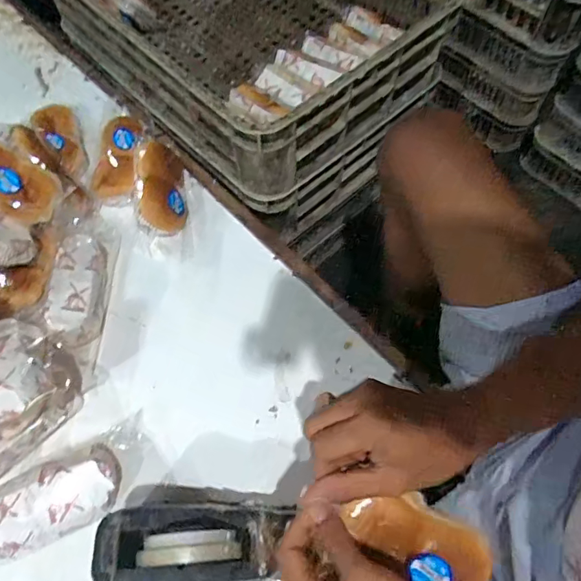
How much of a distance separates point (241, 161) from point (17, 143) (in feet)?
0.974

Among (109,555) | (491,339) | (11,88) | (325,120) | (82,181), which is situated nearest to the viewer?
(109,555)

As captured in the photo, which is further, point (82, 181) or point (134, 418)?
point (82, 181)

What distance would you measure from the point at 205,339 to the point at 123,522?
24.2 centimetres

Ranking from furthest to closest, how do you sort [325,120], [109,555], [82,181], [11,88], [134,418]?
1. [11,88]
2. [82,181]
3. [325,120]
4. [134,418]
5. [109,555]

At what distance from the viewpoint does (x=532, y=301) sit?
474 millimetres

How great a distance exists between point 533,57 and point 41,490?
1.085 meters

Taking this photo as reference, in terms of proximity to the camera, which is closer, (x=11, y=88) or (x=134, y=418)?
(x=134, y=418)

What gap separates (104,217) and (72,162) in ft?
0.338

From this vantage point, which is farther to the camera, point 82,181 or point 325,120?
point 82,181

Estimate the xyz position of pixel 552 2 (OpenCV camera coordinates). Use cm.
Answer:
(44.1, -48.6, 80.8)

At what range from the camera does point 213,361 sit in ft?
2.019

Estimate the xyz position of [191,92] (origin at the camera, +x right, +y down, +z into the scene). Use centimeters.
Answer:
(-12.6, -25.3, 61.1)

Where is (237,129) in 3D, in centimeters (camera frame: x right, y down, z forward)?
(-6.4, -19.6, 58.2)

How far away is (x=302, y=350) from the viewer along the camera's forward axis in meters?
0.618

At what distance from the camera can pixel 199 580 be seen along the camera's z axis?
1.487 ft

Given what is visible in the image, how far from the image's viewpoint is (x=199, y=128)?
69.7 centimetres

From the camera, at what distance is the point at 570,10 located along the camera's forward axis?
2.680 ft

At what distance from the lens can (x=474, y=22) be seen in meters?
0.877

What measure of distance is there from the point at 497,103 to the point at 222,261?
73.9 cm

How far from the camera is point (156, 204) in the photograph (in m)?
0.655

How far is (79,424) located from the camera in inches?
22.84

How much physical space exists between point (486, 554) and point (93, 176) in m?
0.700
